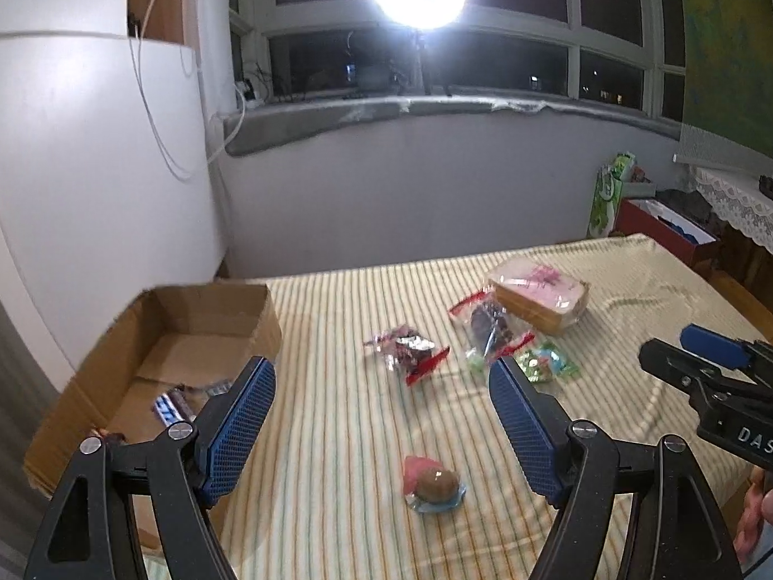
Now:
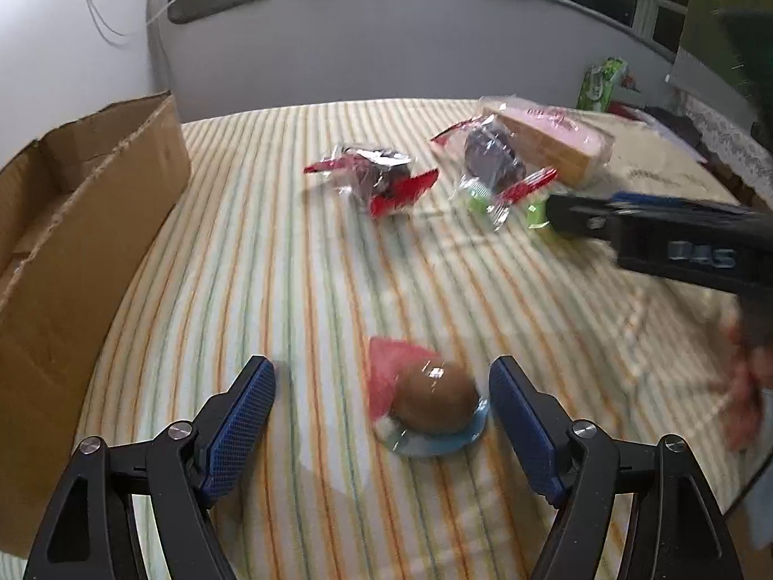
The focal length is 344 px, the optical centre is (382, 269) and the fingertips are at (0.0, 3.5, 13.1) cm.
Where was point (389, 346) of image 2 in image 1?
[415, 460]
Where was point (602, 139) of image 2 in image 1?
[578, 292]
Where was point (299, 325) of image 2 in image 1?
[366, 448]
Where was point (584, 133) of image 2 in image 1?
[563, 288]
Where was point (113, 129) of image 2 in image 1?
[218, 299]
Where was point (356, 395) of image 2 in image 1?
[397, 484]
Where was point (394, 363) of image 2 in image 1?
[417, 469]
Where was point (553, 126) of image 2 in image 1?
[539, 288]
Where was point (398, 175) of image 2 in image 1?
[423, 357]
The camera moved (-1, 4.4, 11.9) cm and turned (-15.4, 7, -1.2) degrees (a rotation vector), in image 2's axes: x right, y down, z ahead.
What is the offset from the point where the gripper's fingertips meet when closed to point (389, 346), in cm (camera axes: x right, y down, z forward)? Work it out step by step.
In image 1: (415, 460)
Lens distortion: too large to triangulate
Estimated depth ~ 11.8 cm
Right of the camera = (x - centre x) * depth / focal length = (389 - 382) * 11.8 / 344 = 0.2 cm
Down from the camera = (y - centre y) * depth / focal length = (346 - 269) * 11.8 / 344 = 2.6 cm
From the fingertips = (right, down, depth) - fingertips = (0.2, 2.6, 11.8) - (0.0, 3.5, 13.1) = (0.2, -0.9, -1.3) cm
Would the fingertips close on that exact spot? maybe
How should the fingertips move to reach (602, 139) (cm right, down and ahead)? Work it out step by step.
In image 1: (578, 292)
Lens distortion: too large to triangulate
Estimated depth ~ 23.0 cm
Right of the camera ~ 18.4 cm
Down from the camera ~ -10.9 cm
From the fingertips = (right, down, depth) - fingertips = (18.4, -10.9, 23.0) - (0.0, 3.5, 13.1) = (18.4, -14.4, 9.9) cm
Would the fingertips close on that exact spot? no
